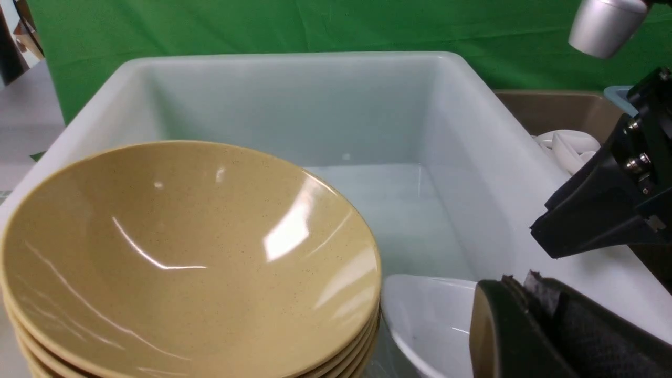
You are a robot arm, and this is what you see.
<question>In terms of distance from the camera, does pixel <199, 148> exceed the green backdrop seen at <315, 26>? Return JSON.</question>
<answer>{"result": false}</answer>
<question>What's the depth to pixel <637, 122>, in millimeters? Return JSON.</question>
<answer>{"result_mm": 255}</answer>
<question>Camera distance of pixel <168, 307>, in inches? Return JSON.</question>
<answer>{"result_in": 13.5}</answer>
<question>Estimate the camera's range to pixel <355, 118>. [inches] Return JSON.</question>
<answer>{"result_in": 25.0}</answer>
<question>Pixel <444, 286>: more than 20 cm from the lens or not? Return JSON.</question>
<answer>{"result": true}</answer>
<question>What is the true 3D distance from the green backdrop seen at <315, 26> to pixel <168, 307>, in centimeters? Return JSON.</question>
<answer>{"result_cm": 40.8}</answer>
